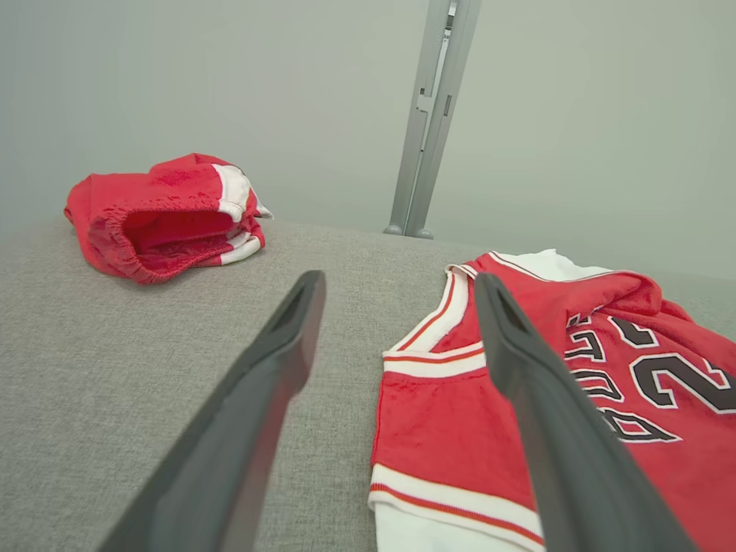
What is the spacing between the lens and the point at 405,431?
0.208m

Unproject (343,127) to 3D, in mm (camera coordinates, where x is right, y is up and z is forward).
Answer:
(-42, 265, 660)

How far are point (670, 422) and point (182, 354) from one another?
1.064ft

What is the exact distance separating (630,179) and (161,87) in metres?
0.882

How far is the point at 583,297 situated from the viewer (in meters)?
0.286

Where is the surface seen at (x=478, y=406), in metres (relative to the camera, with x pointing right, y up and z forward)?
(0.068, -0.080, 0.226)

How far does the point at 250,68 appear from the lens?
0.609 meters

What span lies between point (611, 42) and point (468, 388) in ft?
2.206

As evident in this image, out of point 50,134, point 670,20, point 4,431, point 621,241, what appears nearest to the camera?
point 4,431

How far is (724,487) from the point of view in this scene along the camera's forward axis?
7.90 inches

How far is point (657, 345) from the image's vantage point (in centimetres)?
27.2

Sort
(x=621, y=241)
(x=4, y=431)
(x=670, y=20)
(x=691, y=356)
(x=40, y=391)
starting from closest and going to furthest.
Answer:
(x=4, y=431) < (x=40, y=391) < (x=691, y=356) < (x=670, y=20) < (x=621, y=241)

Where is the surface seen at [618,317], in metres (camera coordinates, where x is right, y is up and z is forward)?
(0.213, -0.036, 0.305)

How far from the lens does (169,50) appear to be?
1.950 ft

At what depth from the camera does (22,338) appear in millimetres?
241

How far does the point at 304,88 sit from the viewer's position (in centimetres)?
62.6

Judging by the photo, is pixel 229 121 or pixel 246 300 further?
pixel 229 121

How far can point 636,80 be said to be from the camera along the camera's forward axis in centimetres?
60.9

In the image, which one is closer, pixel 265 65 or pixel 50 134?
pixel 265 65

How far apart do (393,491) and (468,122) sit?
62.8 centimetres

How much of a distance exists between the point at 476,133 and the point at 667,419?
554mm

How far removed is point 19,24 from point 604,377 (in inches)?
36.14

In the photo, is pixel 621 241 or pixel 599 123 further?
pixel 621 241
